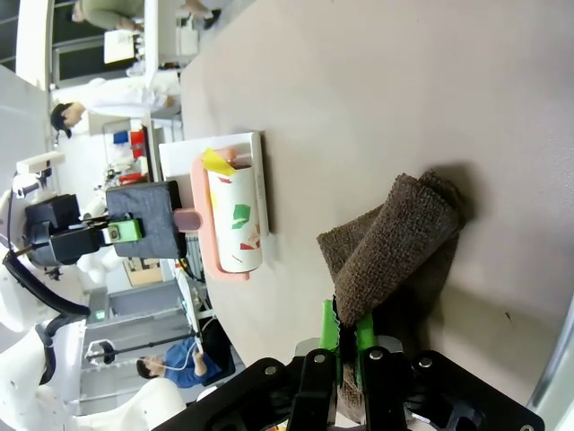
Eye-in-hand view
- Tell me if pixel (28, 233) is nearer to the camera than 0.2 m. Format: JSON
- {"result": false}
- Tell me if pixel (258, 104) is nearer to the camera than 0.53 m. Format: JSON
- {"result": true}
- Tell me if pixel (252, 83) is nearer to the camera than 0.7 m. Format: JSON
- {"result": true}
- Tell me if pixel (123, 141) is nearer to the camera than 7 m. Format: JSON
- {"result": true}
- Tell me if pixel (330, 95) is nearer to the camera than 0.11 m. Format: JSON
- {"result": false}
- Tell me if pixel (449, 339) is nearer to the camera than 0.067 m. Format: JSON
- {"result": false}
